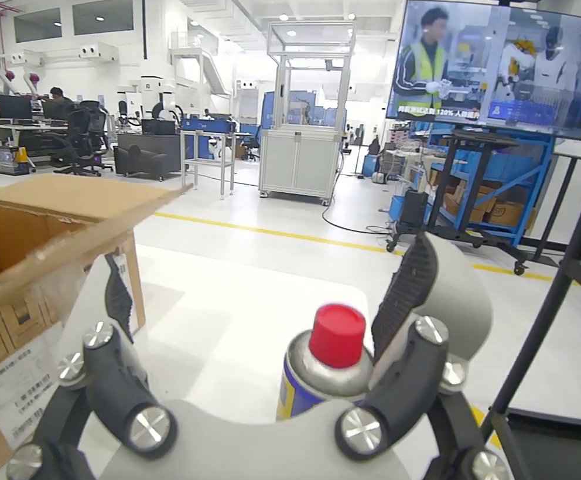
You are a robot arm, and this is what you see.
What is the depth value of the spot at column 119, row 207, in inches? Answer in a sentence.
The range from the camera to the spot at column 119, row 207 is 14.9 inches.

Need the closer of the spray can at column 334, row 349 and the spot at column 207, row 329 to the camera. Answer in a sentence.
In the depth comparison of the spray can at column 334, row 349 and the spot at column 207, row 329, the closer one is the spray can at column 334, row 349.

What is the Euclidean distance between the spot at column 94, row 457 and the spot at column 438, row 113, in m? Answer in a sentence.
The 3D distance between the spot at column 94, row 457 and the spot at column 438, row 113 comes to 2.780 metres.

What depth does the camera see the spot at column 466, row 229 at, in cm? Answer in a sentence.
In camera coordinates, the spot at column 466, row 229 has a depth of 274.1 centimetres.

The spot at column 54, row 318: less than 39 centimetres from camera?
Yes.

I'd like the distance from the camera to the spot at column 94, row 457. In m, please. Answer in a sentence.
Seen from the camera, the spot at column 94, row 457 lies at a depth of 0.242 metres.

